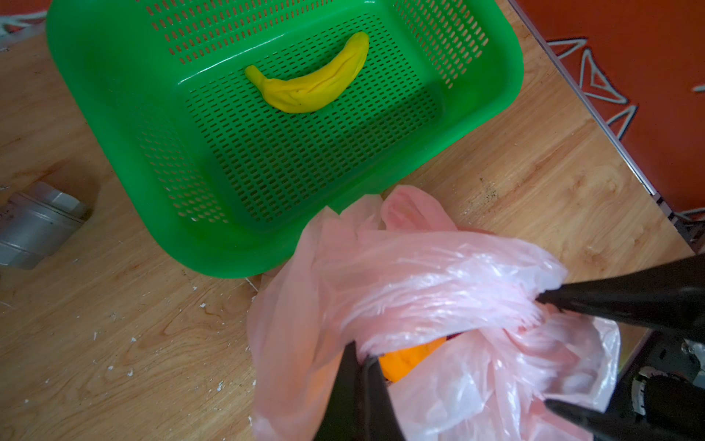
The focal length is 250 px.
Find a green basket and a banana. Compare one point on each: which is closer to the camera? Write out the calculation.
Green basket: pixel (115, 125), depth ≈ 17.2 cm
Banana: pixel (317, 84), depth ≈ 27.8 cm
Compare the depths: 17.2 < 27.8
Answer: green basket
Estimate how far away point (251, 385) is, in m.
0.248
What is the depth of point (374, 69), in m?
0.334
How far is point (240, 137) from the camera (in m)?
0.285
